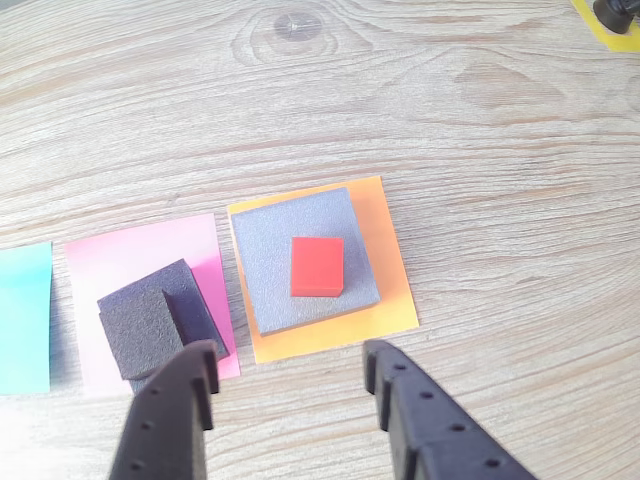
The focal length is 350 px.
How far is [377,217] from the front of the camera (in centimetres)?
32.0

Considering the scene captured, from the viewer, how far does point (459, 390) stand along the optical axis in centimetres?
28.0

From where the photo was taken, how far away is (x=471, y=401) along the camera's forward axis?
0.278 m

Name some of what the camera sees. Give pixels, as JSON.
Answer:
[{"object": "blue paper square", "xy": [21, 319]}, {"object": "orange paper", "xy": [392, 290]}, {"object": "tiny red cube", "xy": [317, 265]}, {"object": "largest grey block", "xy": [266, 251]}, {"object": "pink paper", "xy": [139, 255]}]

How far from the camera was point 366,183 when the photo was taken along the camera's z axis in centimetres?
32.6

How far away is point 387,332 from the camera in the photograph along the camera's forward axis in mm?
290
